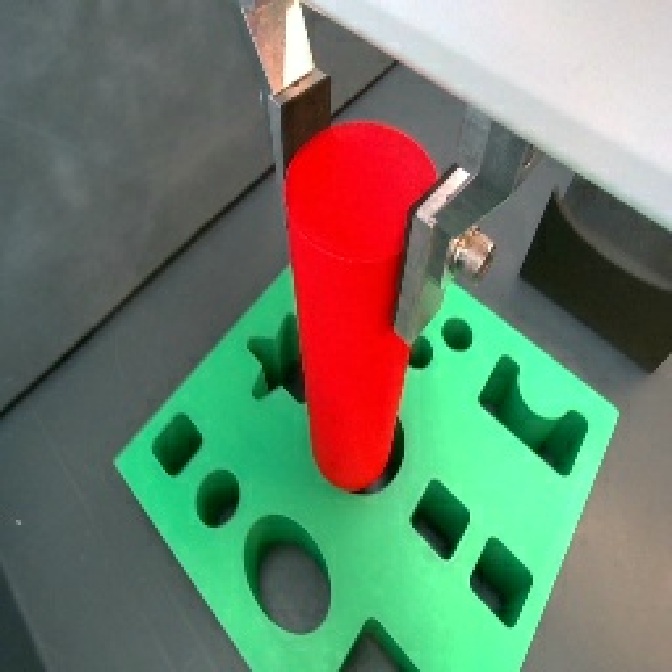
Measured from the camera, pixel (528, 253) is 36.2 centimeters away.
Measured from the camera, pixel (90, 418) is 32.8 centimeters away.
Measured from the camera, pixel (444, 77) is 7.7 centimeters away.
Measured from the camera, pixel (584, 137) is 6.5 centimeters away.
Measured from the camera, pixel (211, 374) is 28.4 centimeters away.
Measured from the camera, pixel (255, 505) is 24.5 centimeters away.
In this image, the depth of pixel (405, 358) is roughly 17.6 centimeters.
The estimated distance from pixel (90, 418) to pixel (255, 505) is 17.2 centimeters.
